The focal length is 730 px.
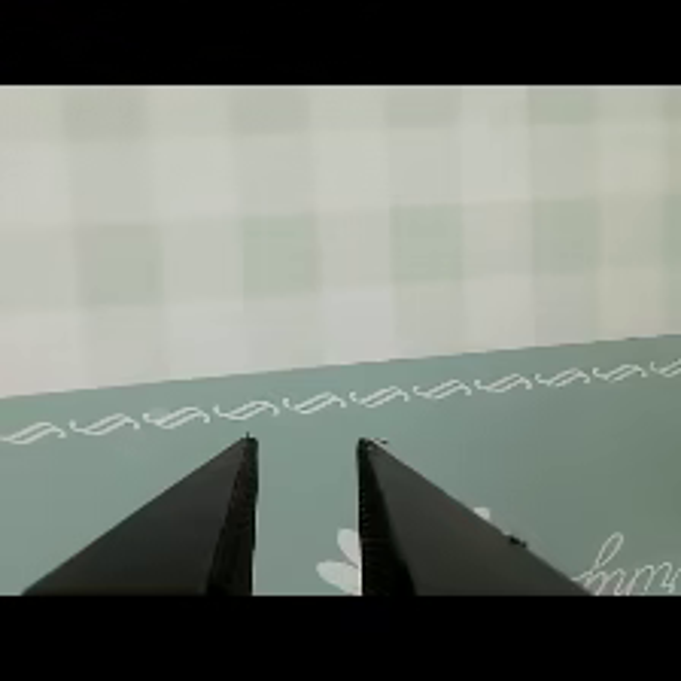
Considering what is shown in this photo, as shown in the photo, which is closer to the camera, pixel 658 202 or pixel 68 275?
pixel 68 275

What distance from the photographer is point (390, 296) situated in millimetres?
374

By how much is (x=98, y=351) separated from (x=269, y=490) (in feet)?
0.356

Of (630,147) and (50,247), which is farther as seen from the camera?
(630,147)

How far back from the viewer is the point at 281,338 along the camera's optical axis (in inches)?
14.36

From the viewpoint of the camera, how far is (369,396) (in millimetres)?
375

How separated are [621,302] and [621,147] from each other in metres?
0.083

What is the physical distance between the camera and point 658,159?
39.7 centimetres

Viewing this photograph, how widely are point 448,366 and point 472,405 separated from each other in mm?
25

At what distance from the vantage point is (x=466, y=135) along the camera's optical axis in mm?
376

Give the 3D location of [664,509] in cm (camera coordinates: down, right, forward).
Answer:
(8.8, 19.5, 41.1)

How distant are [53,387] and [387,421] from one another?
0.166 meters

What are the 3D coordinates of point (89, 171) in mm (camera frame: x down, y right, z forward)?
(-85, -107, 342)

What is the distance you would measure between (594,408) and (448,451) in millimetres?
86

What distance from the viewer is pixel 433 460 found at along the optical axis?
384 millimetres

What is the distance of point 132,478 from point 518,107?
0.272 meters

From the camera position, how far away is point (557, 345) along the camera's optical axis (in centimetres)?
39.3

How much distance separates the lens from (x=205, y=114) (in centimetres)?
35.0

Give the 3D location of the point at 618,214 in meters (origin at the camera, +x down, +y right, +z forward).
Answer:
(-0.075, 0.163, 0.395)

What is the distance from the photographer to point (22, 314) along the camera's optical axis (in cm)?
34.1
